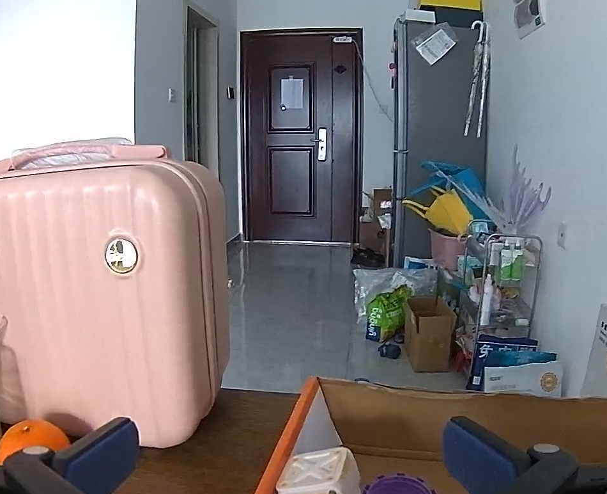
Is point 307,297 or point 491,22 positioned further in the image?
point 307,297

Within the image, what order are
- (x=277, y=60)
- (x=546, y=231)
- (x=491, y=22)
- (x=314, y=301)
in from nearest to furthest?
(x=546, y=231) → (x=491, y=22) → (x=314, y=301) → (x=277, y=60)

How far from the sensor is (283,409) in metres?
0.449

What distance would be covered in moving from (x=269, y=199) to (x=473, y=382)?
329.4 cm

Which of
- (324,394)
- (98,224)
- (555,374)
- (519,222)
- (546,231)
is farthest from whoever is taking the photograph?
(519,222)

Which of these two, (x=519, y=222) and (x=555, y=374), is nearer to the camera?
(x=555, y=374)

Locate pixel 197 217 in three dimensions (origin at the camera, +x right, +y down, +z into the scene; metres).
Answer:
(-0.080, -0.023, 0.356)

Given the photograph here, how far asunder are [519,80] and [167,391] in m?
2.289

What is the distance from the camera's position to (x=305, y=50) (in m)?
4.384

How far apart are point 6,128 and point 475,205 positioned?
108.93 inches

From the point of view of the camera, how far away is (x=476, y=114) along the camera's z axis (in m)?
2.712

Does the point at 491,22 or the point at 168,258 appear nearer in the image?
the point at 168,258

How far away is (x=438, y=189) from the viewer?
2565 mm

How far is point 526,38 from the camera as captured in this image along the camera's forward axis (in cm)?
193.7

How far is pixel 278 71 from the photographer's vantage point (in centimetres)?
445.4

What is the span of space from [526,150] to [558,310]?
0.816 metres

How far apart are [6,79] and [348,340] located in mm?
2624

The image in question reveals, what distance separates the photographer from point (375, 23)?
165.69 inches

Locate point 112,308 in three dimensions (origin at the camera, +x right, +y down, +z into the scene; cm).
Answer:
(-14.1, 4.3, 33.1)

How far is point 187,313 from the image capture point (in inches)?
13.34

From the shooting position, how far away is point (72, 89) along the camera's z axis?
2.442m

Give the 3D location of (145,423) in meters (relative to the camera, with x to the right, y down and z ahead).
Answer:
(-0.128, 0.140, 0.353)

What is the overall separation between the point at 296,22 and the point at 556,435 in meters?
4.599
